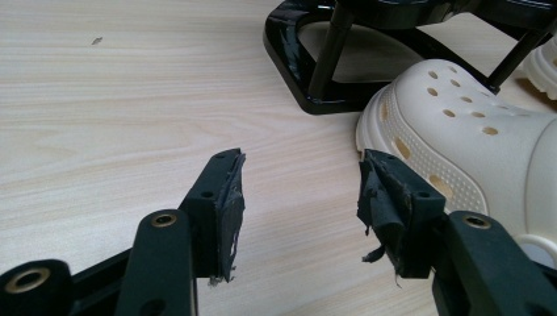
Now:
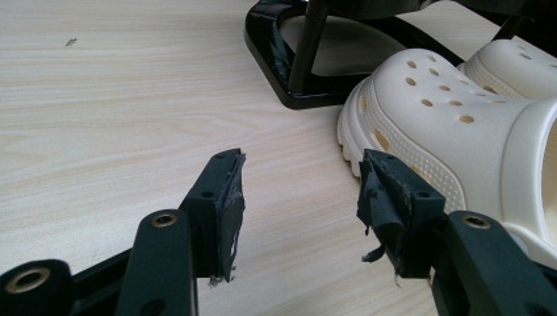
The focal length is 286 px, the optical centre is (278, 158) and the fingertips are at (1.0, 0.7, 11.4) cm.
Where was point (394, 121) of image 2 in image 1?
[416, 130]
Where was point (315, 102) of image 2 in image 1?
[335, 107]
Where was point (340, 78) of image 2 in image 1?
[360, 85]
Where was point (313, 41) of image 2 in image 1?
[336, 48]
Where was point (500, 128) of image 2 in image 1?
[525, 141]
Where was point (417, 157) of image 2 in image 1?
[439, 166]
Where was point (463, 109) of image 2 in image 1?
[486, 121]
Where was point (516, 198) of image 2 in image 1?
[542, 210]
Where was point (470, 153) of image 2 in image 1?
[494, 164]
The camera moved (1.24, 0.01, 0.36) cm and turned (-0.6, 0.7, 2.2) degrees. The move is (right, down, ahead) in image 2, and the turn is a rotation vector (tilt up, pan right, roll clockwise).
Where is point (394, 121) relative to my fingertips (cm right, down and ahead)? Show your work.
In image 1: (416, 130)
Lens distortion: small
Without the rotation = (416, 130) rotated by (0.6, -0.7, -2.2) degrees = (411, 122)
Shift in x = 411 − 394 = 17 px
Pixels from centre = 411 − 278 = 133 px
Depth = (focal length × move right − pixels from centre × move ahead) ÷ shift = (286 × 1.24 − 133 × 0.36) ÷ 17 = (354.64 − 47.88) ÷ 17 = 306.76 ÷ 17 = 18.0 cm
Right of the camera = (x − centre x) × depth ÷ focal length = (394 − 278) × 18.0 ÷ 286 = 7.3 cm
Down from the camera = (y − centre y) × depth ÷ focal length = (121 − 158) × 18.0 ÷ 286 = -2.3 cm
From the fingertips = (right, down, depth) − fingertips = (7.3, -2.3, 18.0) − (1.0, 0.7, 11.4) = (6.3, -3.0, 6.6) cm
Between the fingers? no
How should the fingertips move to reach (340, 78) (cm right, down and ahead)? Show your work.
In image 1: (360, 85)
Lens distortion: small, but there's too little parallax to triangulate reliably
Estimated depth ≈ 27.8 cm
Right of the camera = (x − centre x) × depth ÷ focal length = (340 − 278) × 27.8 ÷ 286 = 6.0 cm
Down from the camera = (y − centre y) × depth ÷ focal length = (78 − 158) × 27.8 ÷ 286 = -7.8 cm
From the fingertips = (right, down, depth) − fingertips = (6.0, -7.8, 27.8) − (1.0, 0.7, 11.4) = (5.0, -8.5, 16.4) cm
Between the fingers? no
